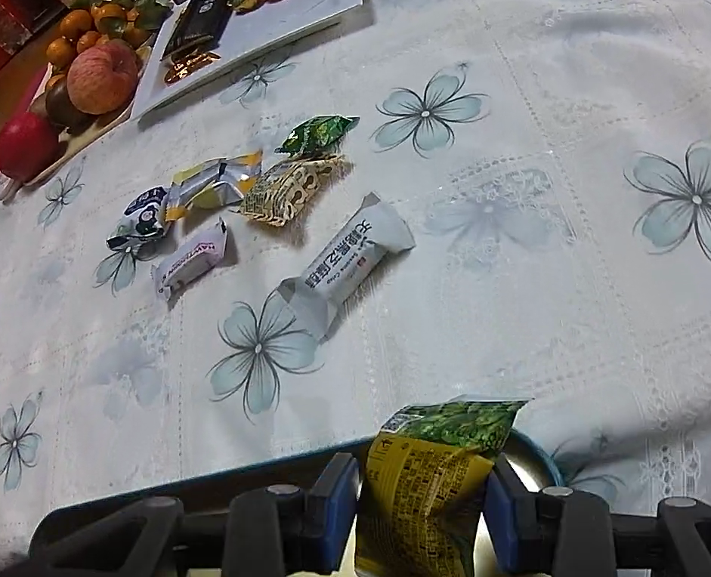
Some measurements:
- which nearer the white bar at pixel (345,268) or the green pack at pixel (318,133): the white bar
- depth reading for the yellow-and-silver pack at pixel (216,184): 38.6 centimeters
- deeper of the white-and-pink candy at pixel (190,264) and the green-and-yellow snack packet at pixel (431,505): the white-and-pink candy
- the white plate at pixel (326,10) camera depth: 47.7 centimeters
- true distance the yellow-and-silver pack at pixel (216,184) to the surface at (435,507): 31.4 centimeters
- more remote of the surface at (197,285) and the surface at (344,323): the surface at (197,285)
